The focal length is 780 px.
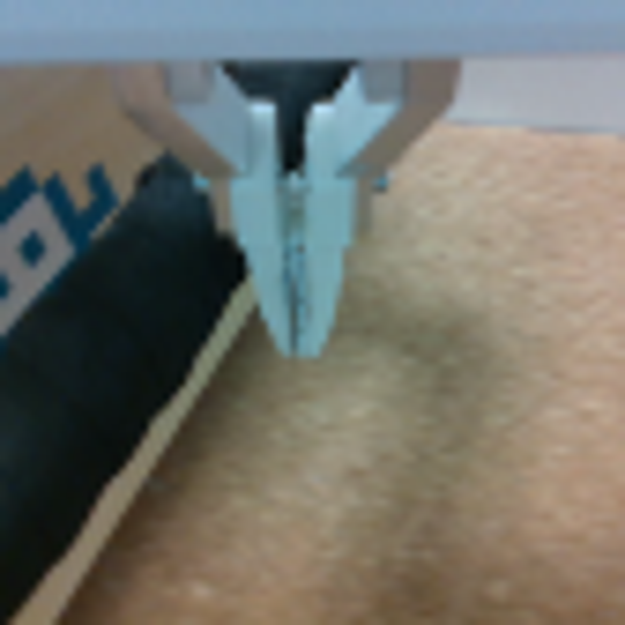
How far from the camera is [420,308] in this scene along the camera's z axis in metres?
0.354

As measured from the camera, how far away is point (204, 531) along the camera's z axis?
0.975 feet

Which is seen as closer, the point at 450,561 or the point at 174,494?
the point at 450,561

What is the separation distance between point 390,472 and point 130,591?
0.343 feet

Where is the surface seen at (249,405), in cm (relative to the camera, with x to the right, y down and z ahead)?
(-3.0, 4.0, 33.5)

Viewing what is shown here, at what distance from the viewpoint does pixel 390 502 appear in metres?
0.291

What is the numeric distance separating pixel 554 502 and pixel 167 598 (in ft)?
0.465

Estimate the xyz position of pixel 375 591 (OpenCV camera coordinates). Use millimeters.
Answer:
(19, 95, 269)

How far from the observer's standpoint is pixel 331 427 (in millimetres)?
319

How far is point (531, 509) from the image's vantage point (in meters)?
0.279

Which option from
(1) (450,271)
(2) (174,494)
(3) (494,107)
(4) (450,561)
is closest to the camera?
(4) (450,561)

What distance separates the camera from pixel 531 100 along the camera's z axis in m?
0.416

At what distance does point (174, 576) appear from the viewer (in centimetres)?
28.6

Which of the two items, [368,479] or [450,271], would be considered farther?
[450,271]

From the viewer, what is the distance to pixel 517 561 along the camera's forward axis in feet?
0.876

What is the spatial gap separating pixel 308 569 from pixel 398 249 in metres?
0.166

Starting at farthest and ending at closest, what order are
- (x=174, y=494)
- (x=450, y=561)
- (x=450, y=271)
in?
(x=450, y=271)
(x=174, y=494)
(x=450, y=561)

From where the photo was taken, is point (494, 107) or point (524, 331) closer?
point (524, 331)

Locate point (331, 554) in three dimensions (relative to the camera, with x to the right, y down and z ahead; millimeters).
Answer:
(4, 86, 281)

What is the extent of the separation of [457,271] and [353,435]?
0.099m

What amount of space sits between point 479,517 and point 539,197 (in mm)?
176

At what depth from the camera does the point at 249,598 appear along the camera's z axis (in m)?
0.275

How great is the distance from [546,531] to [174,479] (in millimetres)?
144
